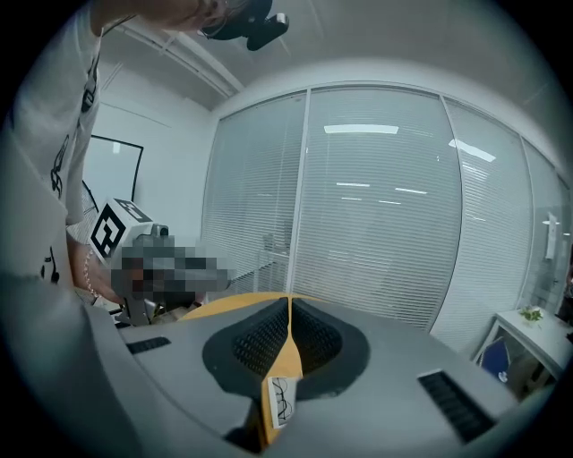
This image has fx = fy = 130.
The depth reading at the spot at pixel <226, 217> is 1318 mm.
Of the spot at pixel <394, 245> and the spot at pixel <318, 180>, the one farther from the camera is the spot at pixel <318, 180>.
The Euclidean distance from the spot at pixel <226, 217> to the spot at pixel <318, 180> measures 964 mm.
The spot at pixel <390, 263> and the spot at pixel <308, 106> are 1504 mm apart.
